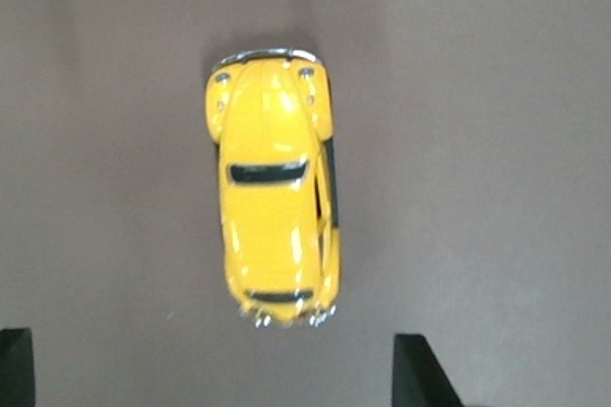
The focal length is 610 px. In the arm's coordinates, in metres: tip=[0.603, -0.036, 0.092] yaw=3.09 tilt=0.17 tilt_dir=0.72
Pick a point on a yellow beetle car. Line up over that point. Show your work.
Yellow beetle car: at (266, 95)
Spot straight below the gripper: (248, 248)
Error right in the picture: about 0.006 m
Error up in the picture: about 0.054 m
Picture right, in the arm's axes = (cos(yaw), sin(yaw)) = (cos(3.09), sin(3.09)) = (-0.999, 0.052)
Picture up, in the arm's axes = (-sin(yaw), cos(yaw)) = (-0.052, -0.999)
Move = error right * picture right + error up * picture up = 0.006 * (-0.999, 0.052) + 0.054 * (-0.052, -0.999) = (-0.009, -0.054) m
Target = tip + move = (0.603, -0.036) + (-0.009, -0.054) = (0.594, -0.090) m
Distance to move = sqrt((-0.009)^2 + (-0.054)^2) = 0.055 m
Lined up already (within 0.02 m)? 0.055 >= 0.02, so no
